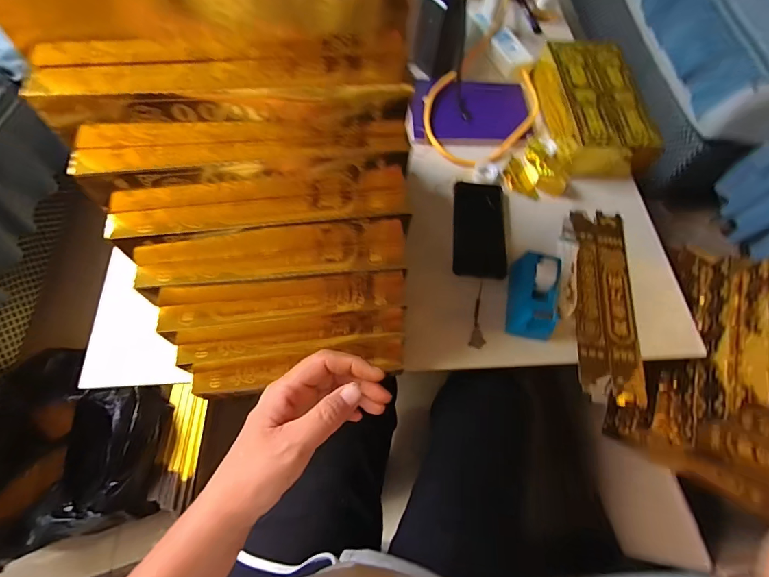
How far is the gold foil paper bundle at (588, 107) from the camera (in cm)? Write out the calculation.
Edges: (570, 40), (632, 173)
Real span ~ 25.3 cm
Apparent span = sqrt((632 - 570)**2 + (173 - 40)**2) = 147 px
Focal length ~ 380 px
Distance from the camera = focal length * real span / apparent span = 380 * 25.3 / 147 = 65.4 cm
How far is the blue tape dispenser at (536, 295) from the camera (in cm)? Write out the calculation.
Edges: (536, 252), (531, 339)
Real span ~ 11.4 cm
Apparent span = sqrt((536 - 531)**2 + (339 - 252)**2) = 87 px
Distance from the camera = focal length * real span / apparent span = 380 * 11.4 / 87 = 49.8 cm
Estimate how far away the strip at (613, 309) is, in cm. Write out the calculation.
Edges: (596, 212), (618, 396)
Real span ~ 26.3 cm
Apparent span = sqrt((618 - 596)**2 + (396 - 212)**2) = 185 px
Distance from the camera = focal length * real span / apparent span = 380 * 26.3 / 185 = 54.0 cm
